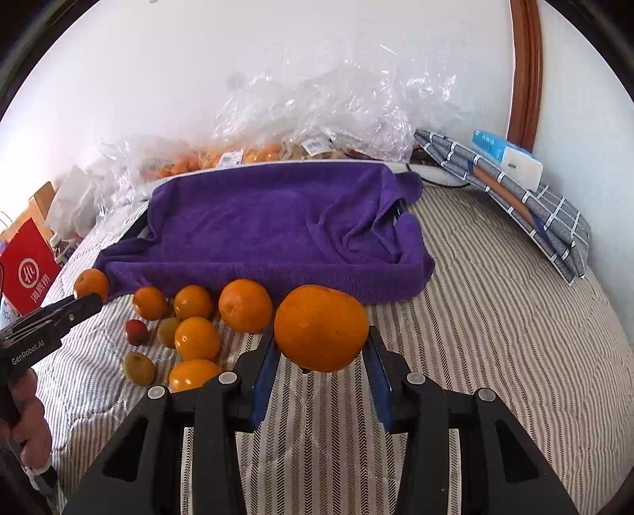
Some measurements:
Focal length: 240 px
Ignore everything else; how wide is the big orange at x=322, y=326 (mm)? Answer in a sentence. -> The physical width of the big orange at x=322, y=326 comes out to 41 millimeters.
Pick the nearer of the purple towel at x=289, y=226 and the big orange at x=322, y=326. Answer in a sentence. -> Of the purple towel at x=289, y=226 and the big orange at x=322, y=326, the lower depth value goes to the big orange.
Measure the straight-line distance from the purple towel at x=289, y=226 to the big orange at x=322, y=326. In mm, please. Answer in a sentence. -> The direct distance between the purple towel at x=289, y=226 and the big orange at x=322, y=326 works out to 180 millimeters.
